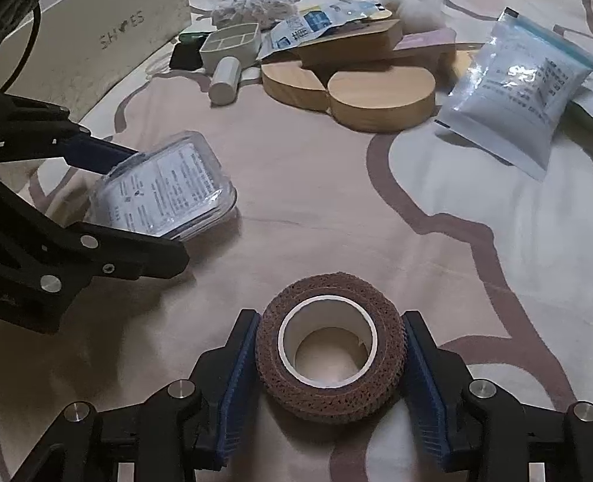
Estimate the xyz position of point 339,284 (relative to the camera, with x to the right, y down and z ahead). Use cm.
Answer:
(1.3, 1.3, 11.1)

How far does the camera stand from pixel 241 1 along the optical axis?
29.1cm

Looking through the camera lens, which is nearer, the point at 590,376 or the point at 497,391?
the point at 497,391

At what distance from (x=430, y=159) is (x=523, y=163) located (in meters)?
0.053

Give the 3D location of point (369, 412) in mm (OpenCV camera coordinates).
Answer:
(20, 50, 96)

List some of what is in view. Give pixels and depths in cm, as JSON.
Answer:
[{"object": "tape roll", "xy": [332, 361], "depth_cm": 12.4}, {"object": "shoe box", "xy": [117, 22], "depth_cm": 27.7}]

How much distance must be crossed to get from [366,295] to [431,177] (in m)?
0.089

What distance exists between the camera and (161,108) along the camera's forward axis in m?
0.251

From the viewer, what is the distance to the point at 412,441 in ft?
0.337

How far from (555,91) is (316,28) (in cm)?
16.9

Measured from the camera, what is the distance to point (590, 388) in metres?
0.096

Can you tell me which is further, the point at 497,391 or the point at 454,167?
the point at 454,167

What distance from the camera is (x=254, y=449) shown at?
0.109 m

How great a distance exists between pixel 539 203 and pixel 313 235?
4.39 inches

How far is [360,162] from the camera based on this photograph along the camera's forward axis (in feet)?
0.593

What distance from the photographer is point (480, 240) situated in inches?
5.60

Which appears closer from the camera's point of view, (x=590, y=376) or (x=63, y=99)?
(x=590, y=376)

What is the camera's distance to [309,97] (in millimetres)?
211
